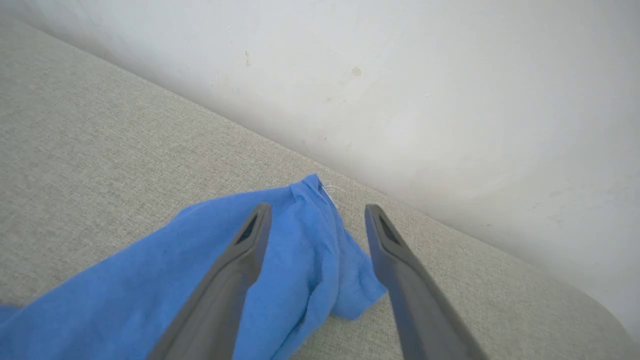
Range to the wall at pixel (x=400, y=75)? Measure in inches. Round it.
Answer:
9 in
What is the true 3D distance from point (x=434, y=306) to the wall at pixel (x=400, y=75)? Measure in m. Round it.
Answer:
0.22 m
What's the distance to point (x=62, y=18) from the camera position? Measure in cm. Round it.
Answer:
34 cm
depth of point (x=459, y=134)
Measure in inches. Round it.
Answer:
10 in
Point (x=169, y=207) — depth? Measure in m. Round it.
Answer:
0.18 m
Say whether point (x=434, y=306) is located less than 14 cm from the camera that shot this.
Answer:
yes
